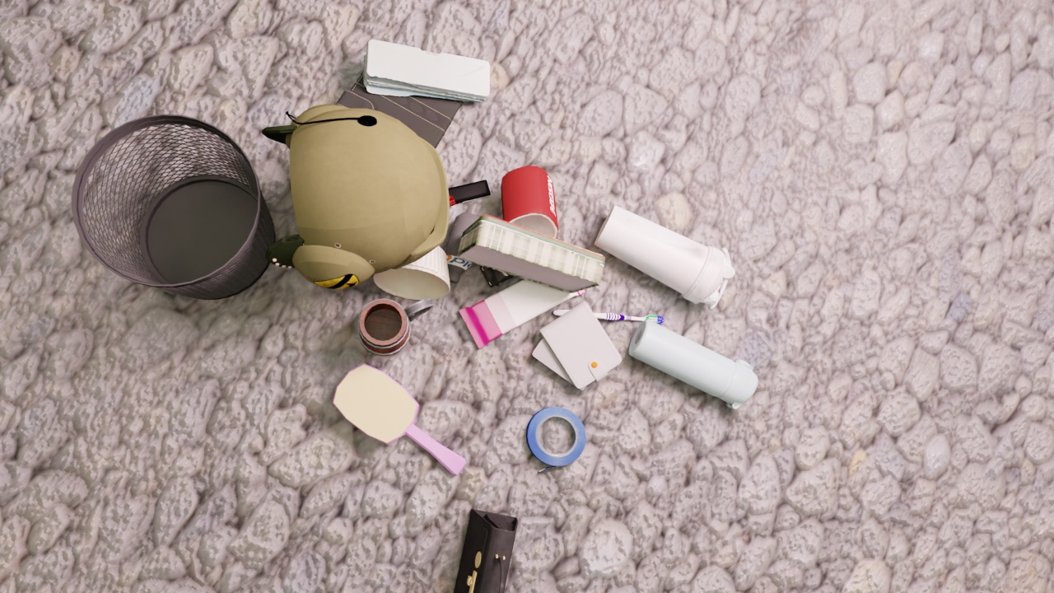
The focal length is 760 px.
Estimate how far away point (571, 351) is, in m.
1.18
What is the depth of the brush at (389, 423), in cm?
113.6
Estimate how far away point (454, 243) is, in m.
1.16
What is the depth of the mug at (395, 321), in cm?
112.2
